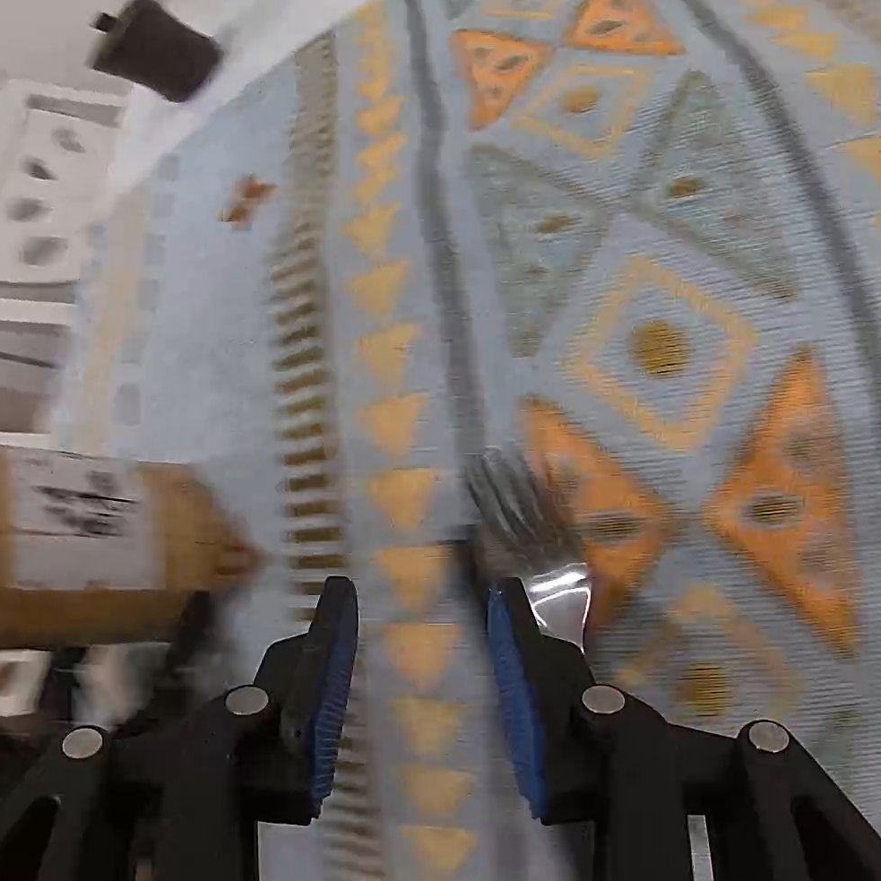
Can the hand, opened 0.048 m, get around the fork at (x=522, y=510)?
yes
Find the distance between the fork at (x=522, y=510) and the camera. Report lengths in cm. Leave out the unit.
16.7
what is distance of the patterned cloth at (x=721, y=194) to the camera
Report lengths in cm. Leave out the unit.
13.6
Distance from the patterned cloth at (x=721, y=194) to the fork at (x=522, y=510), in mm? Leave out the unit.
118
